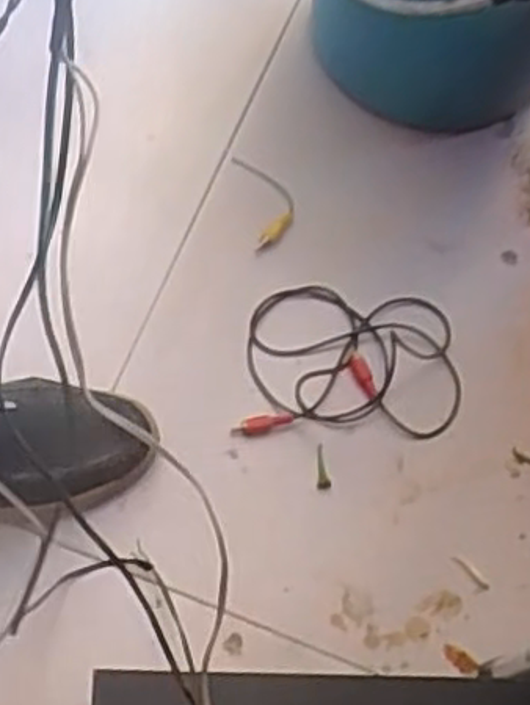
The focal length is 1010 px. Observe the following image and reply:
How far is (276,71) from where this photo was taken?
841 millimetres

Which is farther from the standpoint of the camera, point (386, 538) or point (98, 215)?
point (98, 215)

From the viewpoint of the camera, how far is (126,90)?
84.0 centimetres

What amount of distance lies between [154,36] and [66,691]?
0.542 meters

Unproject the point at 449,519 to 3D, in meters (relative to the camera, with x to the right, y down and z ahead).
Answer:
(0.130, 0.120, 0.730)

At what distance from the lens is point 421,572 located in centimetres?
71.0

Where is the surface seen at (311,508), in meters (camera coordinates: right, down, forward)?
(0.032, 0.112, 0.723)

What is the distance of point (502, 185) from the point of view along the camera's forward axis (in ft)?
2.747

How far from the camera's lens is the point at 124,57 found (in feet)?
2.790

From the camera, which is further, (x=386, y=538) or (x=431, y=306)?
(x=431, y=306)

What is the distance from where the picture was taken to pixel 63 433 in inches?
26.34

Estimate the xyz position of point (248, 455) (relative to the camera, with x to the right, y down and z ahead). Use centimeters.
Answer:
(-1.3, 7.5, 73.4)

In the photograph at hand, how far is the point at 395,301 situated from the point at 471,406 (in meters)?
0.098

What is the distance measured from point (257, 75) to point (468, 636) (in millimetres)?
470

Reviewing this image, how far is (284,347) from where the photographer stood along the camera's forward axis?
768 millimetres

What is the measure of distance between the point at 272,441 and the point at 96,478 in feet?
0.448

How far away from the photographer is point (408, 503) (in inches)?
28.83

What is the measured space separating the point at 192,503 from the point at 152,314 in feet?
0.495

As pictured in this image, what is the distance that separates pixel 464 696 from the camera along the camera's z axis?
1.851 feet

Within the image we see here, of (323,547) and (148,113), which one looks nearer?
(323,547)

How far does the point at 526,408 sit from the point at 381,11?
30.1cm
